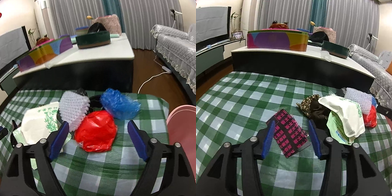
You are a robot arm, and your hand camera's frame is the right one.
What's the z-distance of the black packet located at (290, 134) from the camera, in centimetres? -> 14.7
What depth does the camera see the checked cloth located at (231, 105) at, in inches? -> 8.0
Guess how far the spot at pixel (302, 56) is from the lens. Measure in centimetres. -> 27.1
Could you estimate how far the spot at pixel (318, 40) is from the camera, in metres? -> 0.579
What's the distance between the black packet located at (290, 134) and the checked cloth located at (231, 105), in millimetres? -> 171
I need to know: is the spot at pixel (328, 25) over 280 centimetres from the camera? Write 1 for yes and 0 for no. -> 0
